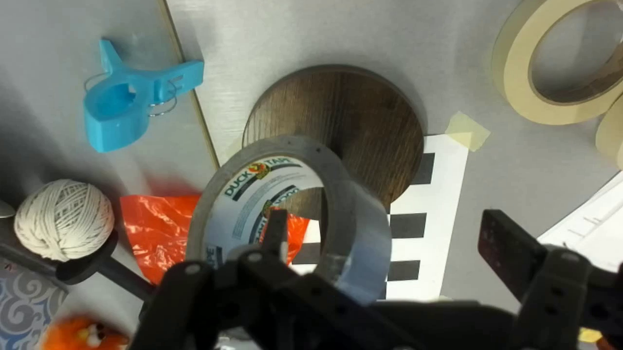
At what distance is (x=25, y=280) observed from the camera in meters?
0.46

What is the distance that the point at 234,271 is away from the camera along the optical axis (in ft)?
0.37

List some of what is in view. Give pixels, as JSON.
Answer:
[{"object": "grey tape", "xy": [363, 234]}]

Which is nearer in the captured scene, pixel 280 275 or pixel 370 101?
pixel 280 275

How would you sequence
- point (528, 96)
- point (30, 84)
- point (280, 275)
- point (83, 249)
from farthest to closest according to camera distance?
1. point (83, 249)
2. point (30, 84)
3. point (528, 96)
4. point (280, 275)

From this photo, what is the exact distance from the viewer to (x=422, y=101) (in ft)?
1.04

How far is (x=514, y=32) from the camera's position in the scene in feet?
0.86

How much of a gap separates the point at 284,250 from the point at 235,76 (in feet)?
0.70

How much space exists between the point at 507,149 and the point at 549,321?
0.998 ft

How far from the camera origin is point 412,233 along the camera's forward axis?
1.381 ft

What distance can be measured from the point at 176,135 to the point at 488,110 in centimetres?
29.0

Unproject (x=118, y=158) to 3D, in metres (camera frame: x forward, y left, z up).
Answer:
(0.363, 0.197, 0.017)

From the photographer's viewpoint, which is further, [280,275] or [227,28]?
[227,28]

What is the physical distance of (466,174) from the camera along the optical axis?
36.6cm

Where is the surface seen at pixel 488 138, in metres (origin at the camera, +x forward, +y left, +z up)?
(0.339, -0.166, 0.035)

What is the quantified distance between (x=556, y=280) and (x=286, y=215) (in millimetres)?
94

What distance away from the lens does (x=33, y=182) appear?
0.39 metres

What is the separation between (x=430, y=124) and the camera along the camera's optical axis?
331 mm
